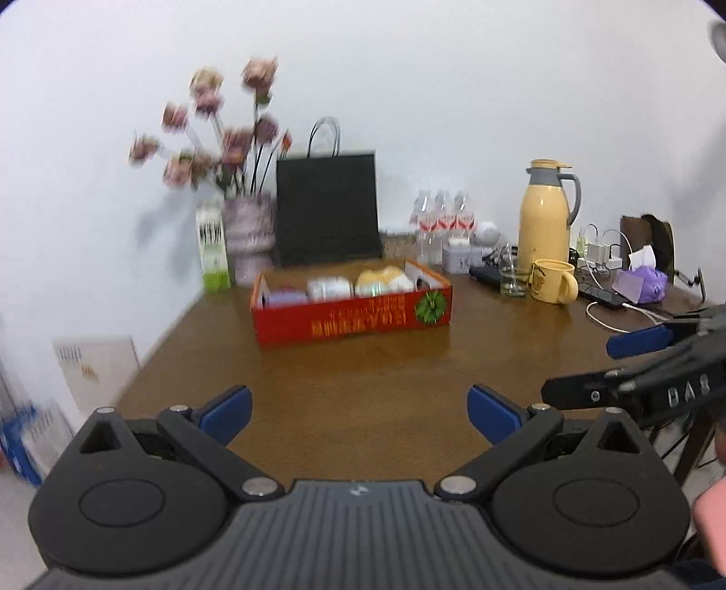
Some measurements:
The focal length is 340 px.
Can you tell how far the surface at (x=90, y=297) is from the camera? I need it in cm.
89.5 centimetres
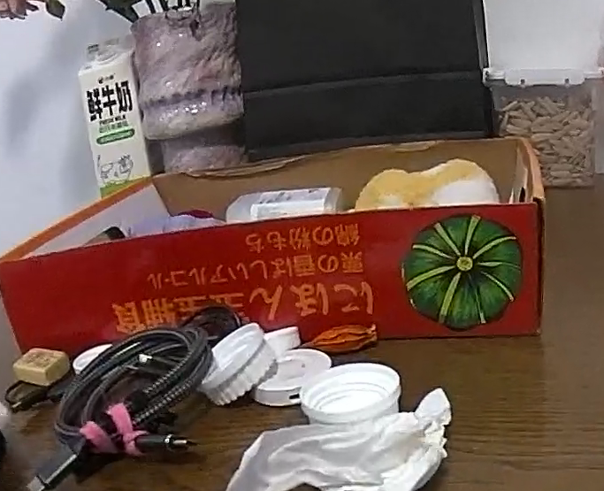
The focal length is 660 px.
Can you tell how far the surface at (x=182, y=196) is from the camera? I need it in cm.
59.7 centimetres
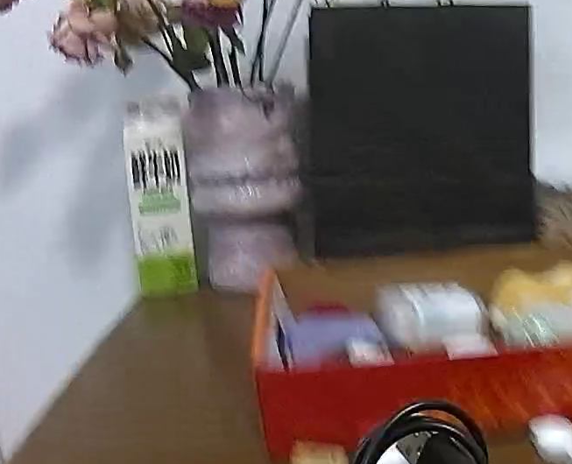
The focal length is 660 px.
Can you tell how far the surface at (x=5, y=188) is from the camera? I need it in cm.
90.7 centimetres
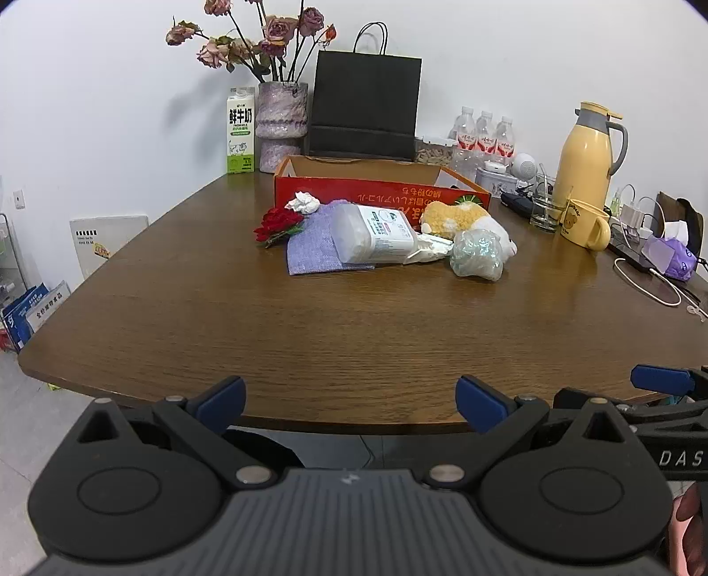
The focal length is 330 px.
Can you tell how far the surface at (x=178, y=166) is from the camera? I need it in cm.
87.0 centimetres
